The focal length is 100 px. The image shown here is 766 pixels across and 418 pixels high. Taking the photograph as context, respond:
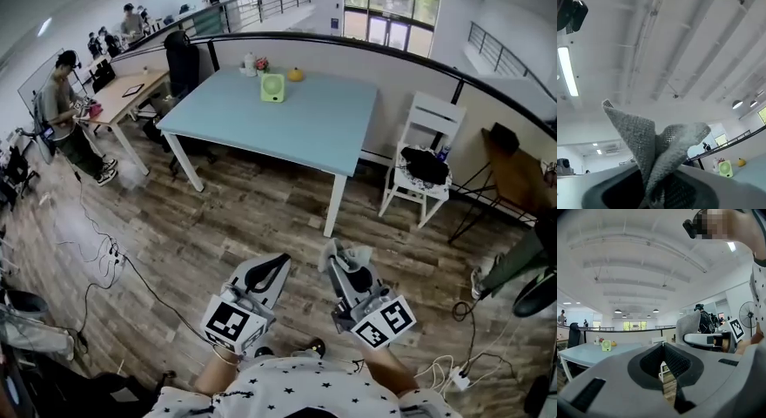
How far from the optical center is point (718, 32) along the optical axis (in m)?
2.679

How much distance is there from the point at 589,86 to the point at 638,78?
4.822 ft

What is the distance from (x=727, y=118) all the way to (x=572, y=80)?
23.106 ft

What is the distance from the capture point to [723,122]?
5.358 metres

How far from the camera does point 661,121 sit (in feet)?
12.360

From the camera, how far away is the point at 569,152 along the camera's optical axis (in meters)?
3.985

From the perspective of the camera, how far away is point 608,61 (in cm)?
222.0

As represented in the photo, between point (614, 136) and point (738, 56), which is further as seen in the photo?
point (738, 56)

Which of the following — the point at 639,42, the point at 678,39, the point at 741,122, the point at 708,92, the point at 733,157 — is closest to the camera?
the point at 733,157

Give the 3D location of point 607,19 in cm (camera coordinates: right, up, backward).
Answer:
(-100.3, 164.9, -152.0)

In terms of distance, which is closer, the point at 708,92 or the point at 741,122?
the point at 708,92

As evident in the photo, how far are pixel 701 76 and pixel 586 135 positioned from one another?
4.456 m

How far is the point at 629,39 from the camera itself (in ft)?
6.378

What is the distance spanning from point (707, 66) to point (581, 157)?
839.2 cm

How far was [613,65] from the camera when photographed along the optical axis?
234.4 cm

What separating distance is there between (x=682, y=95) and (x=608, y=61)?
11.063 ft

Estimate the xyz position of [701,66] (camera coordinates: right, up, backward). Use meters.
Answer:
(1.552, 1.444, -3.760)

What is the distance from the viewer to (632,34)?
1.815 metres

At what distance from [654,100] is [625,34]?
268.1 cm

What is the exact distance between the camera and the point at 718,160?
3.613 ft

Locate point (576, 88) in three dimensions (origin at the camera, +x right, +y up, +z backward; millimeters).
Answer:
(-1737, 338, -1732)

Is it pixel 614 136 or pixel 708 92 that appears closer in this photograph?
pixel 614 136

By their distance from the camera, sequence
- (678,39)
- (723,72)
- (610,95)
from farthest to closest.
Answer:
(723,72)
(610,95)
(678,39)
